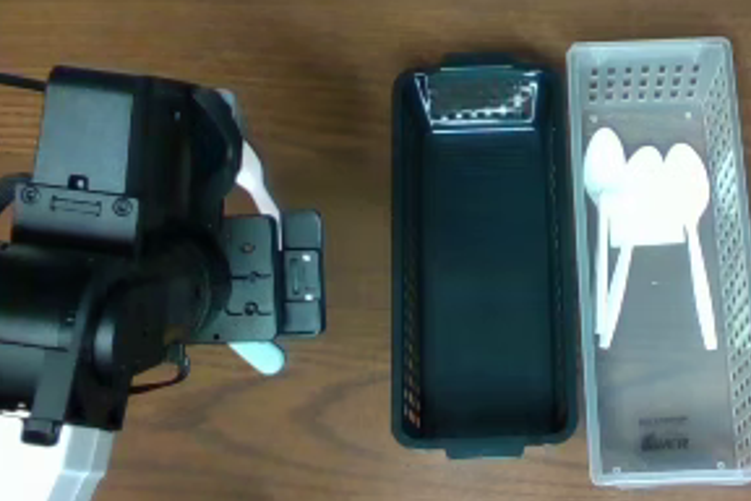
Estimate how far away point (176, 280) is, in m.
0.520
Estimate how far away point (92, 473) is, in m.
0.440
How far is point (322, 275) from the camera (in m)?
0.615
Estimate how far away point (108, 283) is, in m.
0.431
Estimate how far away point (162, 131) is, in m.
0.495
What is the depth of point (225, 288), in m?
0.586
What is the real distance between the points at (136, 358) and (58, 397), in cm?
4.5
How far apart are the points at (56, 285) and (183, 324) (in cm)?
12.1
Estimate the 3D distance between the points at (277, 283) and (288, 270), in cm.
2.0
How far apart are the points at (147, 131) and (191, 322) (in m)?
0.102
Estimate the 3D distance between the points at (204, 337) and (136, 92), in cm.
16.7
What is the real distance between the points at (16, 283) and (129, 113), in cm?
8.5
